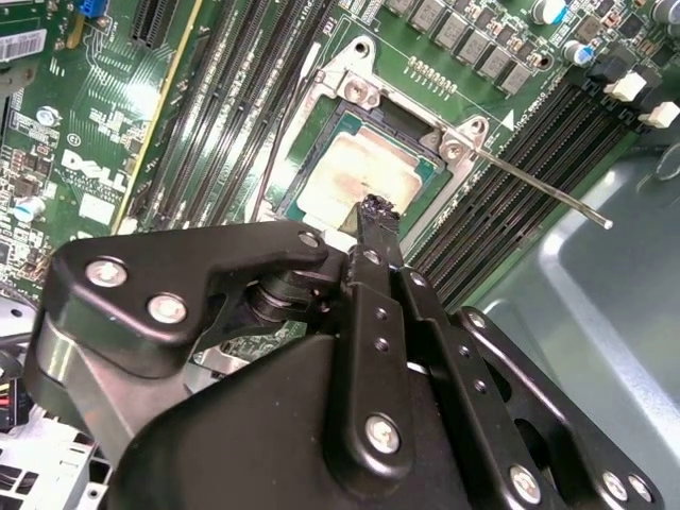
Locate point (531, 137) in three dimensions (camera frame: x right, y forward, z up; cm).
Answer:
(7.9, 17.1, 4.7)

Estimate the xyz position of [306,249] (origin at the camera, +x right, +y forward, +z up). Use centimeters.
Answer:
(-0.8, 10.8, 0.1)

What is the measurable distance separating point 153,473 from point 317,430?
25 mm

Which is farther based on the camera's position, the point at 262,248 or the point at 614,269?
the point at 614,269

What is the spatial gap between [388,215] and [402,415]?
4.14 inches

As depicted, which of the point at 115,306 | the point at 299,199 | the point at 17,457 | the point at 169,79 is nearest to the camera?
the point at 115,306

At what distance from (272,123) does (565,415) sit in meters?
0.138

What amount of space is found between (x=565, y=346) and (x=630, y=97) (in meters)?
0.096

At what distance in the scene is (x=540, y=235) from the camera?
0.655ft

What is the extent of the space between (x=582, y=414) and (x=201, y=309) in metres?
0.091

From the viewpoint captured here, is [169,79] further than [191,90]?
No

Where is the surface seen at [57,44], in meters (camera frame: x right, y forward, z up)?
(-0.089, 0.132, 0.066)

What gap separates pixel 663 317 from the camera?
0.142 metres

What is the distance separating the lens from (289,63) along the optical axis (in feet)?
0.507

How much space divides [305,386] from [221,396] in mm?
15

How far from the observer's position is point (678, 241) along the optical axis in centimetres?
14.9

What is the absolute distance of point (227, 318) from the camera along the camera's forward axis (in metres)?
0.103

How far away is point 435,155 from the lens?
0.174 metres

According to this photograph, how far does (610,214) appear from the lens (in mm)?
180

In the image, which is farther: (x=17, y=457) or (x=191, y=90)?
(x=17, y=457)

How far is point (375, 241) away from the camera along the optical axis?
0.470 feet

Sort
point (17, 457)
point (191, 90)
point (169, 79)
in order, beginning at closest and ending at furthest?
point (169, 79) < point (191, 90) < point (17, 457)

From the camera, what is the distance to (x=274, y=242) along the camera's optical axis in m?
0.104
